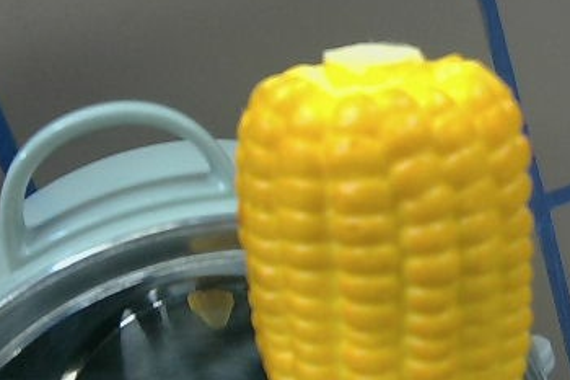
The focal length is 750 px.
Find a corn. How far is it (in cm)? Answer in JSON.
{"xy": [385, 220], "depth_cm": 10.5}
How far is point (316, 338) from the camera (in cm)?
11.6
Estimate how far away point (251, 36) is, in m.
0.352
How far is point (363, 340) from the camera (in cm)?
11.3
